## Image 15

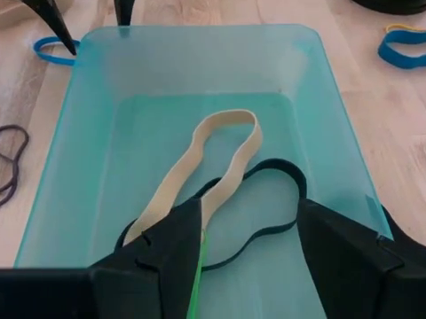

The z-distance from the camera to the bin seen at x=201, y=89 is 0.276 m.
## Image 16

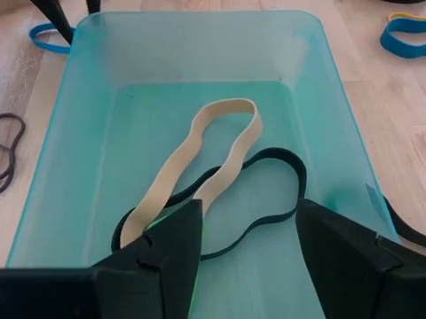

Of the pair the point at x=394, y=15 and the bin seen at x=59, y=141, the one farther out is the point at x=394, y=15.
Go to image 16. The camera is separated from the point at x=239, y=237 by 0.200 m.
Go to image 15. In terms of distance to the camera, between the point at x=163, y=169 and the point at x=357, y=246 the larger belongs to the point at x=163, y=169.
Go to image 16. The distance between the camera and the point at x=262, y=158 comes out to 0.232 m.
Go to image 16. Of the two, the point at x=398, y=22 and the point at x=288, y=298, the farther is the point at x=398, y=22.
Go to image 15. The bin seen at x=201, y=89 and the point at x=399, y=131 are 0.188 m apart.
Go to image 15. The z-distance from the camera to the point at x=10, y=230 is 0.210 m.
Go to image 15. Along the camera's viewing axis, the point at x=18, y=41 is 0.323 m out.
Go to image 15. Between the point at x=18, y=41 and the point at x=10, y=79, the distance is 0.061 m.
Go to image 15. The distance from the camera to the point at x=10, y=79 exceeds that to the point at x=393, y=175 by 0.058 m.
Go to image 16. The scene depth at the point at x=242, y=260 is 0.193 m.
